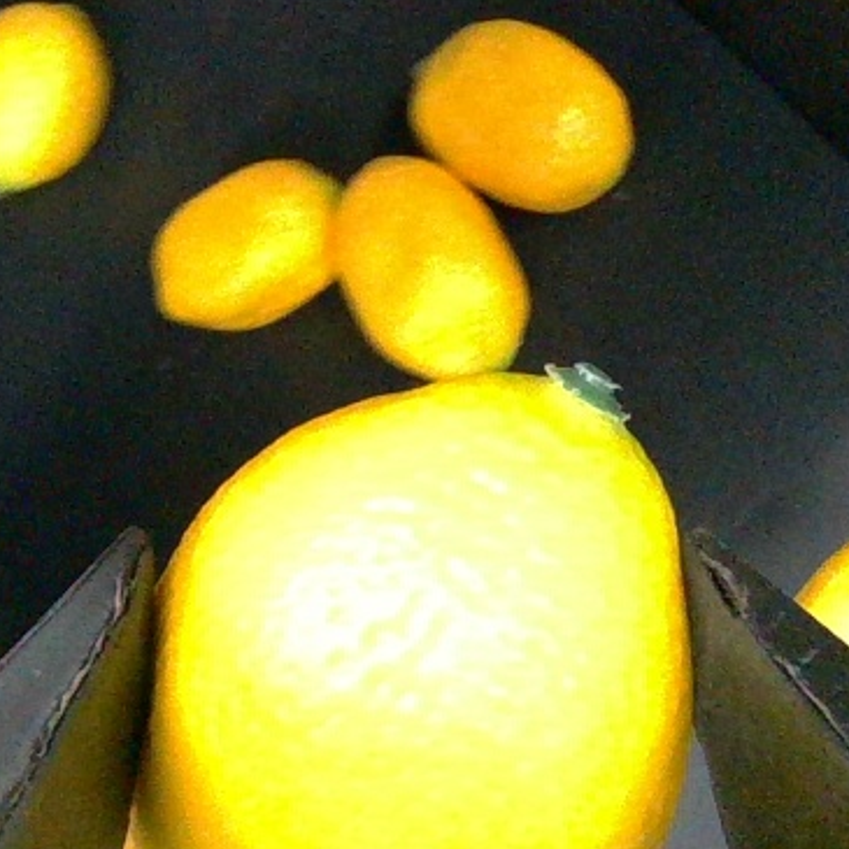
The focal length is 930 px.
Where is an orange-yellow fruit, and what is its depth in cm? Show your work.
Pixel: (512, 103)
Edge pixels: (473, 184), (575, 45)
Span in the image = √((575 - 473)² + (184 - 45)²) = 172 px
Physical span ≈ 5.9 cm
Distance from the camera = focal length × physical span / span in the image = 930 × 5.9 / 172 = 31.9 cm
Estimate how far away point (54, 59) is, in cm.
42.6
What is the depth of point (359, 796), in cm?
7.6
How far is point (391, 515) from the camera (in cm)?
8.4
